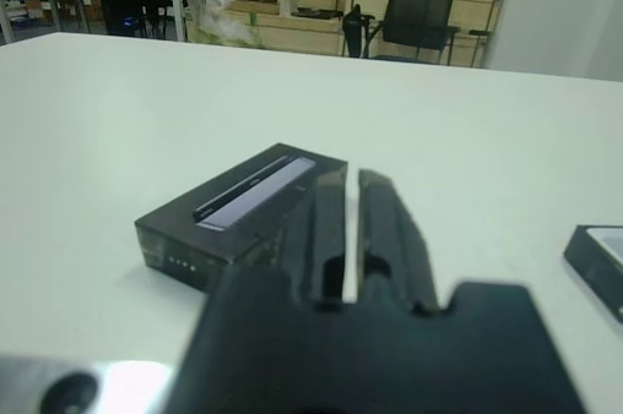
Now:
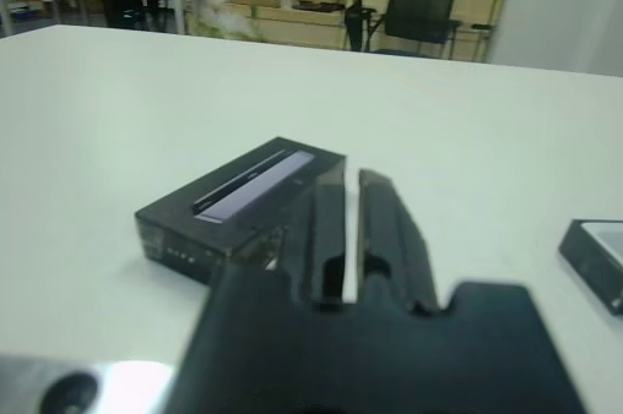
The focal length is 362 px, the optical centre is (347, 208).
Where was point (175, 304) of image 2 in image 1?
[176, 311]
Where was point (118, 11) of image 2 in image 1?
[118, 19]
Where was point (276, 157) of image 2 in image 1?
[277, 163]
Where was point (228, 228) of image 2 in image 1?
[230, 236]
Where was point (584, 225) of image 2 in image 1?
[589, 231]
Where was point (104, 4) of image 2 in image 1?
[104, 12]
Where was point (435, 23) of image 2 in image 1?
[433, 30]
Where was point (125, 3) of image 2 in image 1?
[125, 10]
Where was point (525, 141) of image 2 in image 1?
[526, 146]
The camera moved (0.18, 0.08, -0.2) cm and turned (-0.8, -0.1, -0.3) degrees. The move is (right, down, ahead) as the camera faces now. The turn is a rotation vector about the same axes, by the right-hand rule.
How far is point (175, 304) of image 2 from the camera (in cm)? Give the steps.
Same point in image 1: (176, 311)
Lens distortion: small
Corrected for the turn = (176, 311) rotated by (0.8, 0.1, 0.3) degrees = (177, 305)
Parallax in x = 177 - 175 = 2 px, too small to triangulate
Estimated depth ~ 15.6 cm
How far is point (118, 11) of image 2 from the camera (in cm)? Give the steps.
Same point in image 1: (118, 19)
Lens distortion: small
Corrected for the turn = (118, 19) rotated by (0.8, 0.1, 0.3) degrees = (118, 12)
Parallax in y = 12 - 11 = 1 px, too small to triangulate
Estimated depth ~ 322.8 cm
